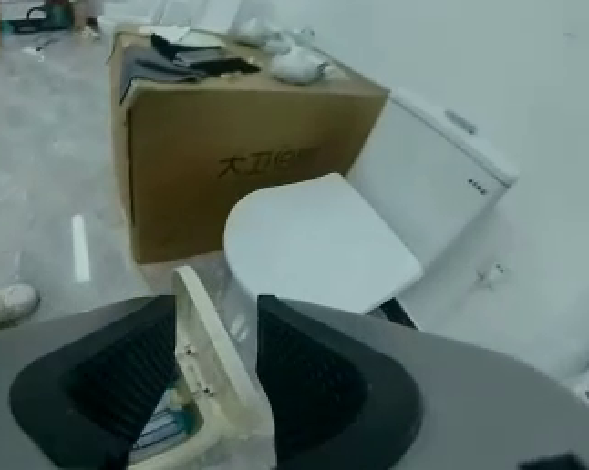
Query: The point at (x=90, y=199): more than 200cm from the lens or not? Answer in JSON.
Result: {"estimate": false}
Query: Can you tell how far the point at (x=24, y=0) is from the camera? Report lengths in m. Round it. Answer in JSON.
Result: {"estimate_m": 1.42}
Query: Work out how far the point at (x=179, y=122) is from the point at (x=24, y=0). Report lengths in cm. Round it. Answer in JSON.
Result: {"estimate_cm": 382}
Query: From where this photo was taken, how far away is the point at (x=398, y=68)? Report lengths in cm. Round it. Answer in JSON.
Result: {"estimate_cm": 80}
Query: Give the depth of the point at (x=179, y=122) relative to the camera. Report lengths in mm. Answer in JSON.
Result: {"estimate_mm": 499}
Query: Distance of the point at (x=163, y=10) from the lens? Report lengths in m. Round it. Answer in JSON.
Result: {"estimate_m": 1.46}
